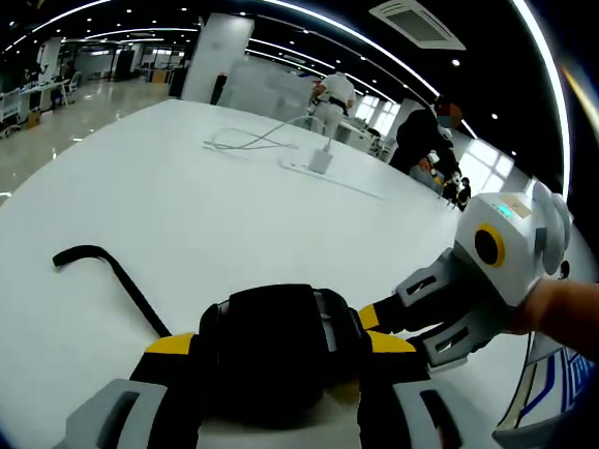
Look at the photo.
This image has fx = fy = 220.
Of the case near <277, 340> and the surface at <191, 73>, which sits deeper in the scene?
the surface at <191, 73>

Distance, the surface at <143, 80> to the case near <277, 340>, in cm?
roughly 607.7 cm

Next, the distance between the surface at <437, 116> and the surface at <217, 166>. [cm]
roughly 147.2 cm

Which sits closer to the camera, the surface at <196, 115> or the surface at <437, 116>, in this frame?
the surface at <196, 115>

